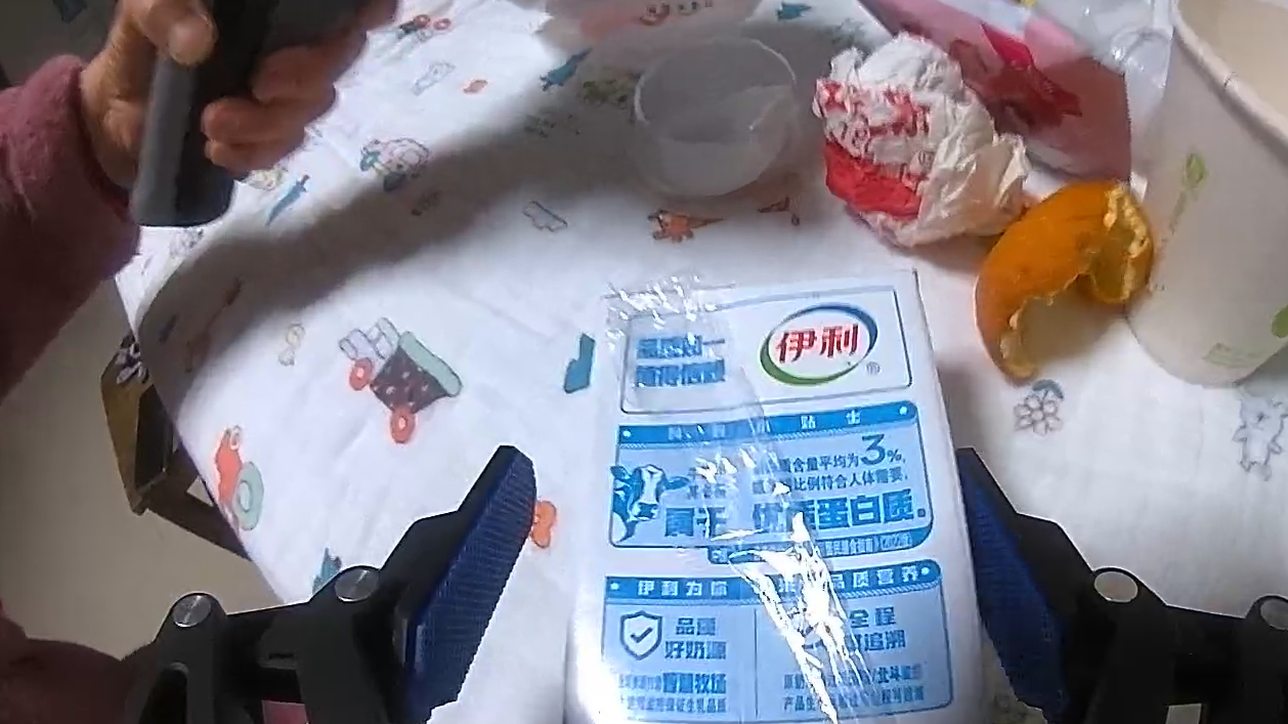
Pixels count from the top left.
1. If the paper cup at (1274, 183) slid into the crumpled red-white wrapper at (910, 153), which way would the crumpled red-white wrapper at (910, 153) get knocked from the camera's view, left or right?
Left
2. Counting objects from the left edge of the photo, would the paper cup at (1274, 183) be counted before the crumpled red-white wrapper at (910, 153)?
No
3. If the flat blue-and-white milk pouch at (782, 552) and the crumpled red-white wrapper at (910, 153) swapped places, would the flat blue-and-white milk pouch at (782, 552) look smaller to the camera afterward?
Yes
